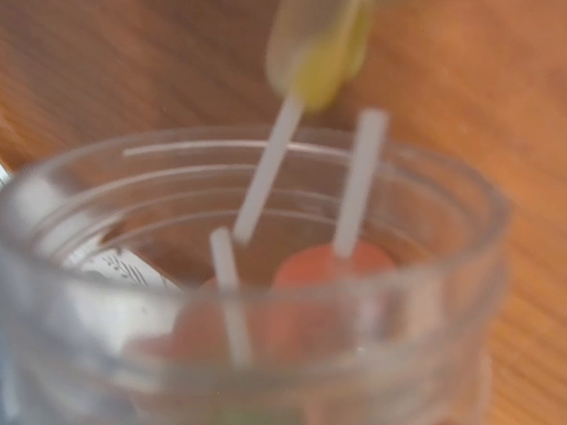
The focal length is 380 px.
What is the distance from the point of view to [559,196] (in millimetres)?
73

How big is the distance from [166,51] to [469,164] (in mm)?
77

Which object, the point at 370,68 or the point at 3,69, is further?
the point at 3,69

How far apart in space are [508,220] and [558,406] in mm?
51

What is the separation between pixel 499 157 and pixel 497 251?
19mm

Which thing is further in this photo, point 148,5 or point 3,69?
point 3,69

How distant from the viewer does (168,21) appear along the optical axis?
9.7 cm

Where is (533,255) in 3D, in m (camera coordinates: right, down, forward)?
(0.049, 0.009, 0.080)

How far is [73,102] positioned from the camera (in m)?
0.14

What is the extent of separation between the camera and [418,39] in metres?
0.07

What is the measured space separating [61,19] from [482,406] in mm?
163

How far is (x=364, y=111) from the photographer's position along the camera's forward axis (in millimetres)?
83

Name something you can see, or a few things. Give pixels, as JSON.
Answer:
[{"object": "clear jar", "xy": [249, 339]}]

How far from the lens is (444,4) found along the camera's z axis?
0.07 metres

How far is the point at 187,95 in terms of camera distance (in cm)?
10.5

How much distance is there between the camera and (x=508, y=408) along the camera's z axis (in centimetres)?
10.2

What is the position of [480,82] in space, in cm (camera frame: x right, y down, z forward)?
(3.3, -2.0, 7.1)
